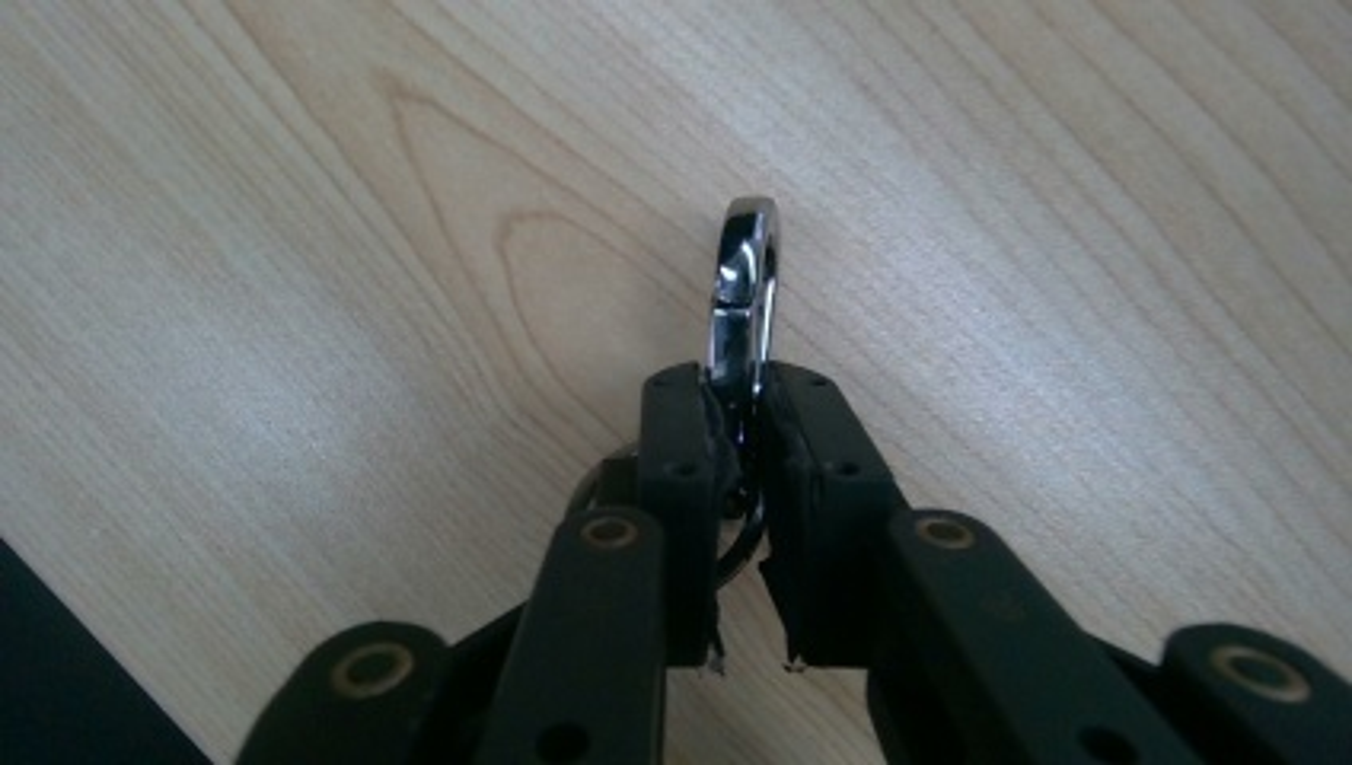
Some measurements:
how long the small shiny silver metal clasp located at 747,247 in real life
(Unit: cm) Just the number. 3.0
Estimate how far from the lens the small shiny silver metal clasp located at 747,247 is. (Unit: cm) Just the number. 8.3
